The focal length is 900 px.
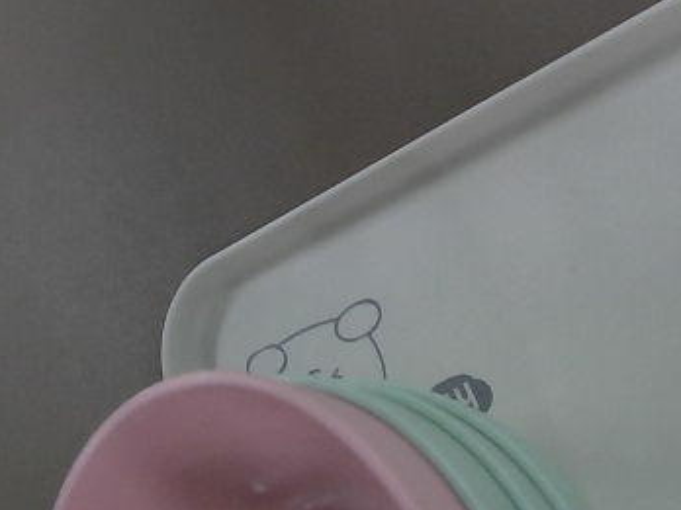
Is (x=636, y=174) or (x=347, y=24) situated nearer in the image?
(x=636, y=174)

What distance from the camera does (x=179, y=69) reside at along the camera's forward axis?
0.371 metres

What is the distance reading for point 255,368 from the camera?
32.6cm

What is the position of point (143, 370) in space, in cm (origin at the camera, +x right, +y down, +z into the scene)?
(-7.8, 4.6, 36.0)

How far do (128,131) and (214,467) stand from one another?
0.189 m

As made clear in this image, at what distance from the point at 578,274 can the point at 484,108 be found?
0.192 feet

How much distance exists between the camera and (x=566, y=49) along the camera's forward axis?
275 mm

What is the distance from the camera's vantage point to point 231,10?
1.175 feet

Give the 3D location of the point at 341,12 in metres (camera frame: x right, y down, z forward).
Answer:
(0.000, -0.087, 0.327)

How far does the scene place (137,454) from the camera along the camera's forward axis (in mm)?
227

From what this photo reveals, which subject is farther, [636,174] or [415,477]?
[636,174]

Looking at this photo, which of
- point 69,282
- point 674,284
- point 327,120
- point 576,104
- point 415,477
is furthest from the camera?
point 69,282

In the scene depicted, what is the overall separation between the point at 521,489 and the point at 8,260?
0.939 ft

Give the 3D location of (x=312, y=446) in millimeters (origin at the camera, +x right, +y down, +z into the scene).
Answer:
(-7, 49, 229)

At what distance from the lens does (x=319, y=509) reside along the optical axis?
248 mm

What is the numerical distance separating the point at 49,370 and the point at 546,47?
24.8cm

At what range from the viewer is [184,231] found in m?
0.357

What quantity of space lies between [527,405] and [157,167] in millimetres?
185

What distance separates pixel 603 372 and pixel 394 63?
0.418 ft

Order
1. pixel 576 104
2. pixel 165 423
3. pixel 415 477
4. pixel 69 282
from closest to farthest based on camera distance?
pixel 415 477
pixel 165 423
pixel 576 104
pixel 69 282

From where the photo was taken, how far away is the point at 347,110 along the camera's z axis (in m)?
0.320

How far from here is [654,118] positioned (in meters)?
0.255

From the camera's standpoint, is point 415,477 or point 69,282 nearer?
point 415,477
